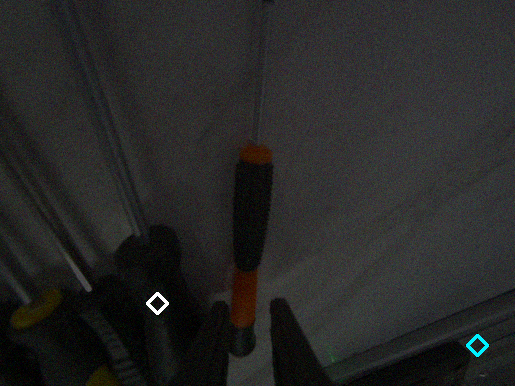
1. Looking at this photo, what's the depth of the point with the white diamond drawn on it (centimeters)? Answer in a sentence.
In this image, the depth of the point with the white diamond drawn on it is roughly 7 centimeters.
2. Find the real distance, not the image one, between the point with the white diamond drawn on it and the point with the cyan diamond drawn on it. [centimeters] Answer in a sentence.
The point with the white diamond drawn on it and the point with the cyan diamond drawn on it are 27 centimeters apart.
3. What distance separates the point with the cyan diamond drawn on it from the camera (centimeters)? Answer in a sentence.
The distance from the camera to the point with the cyan diamond drawn on it comes out to 20 centimeters.
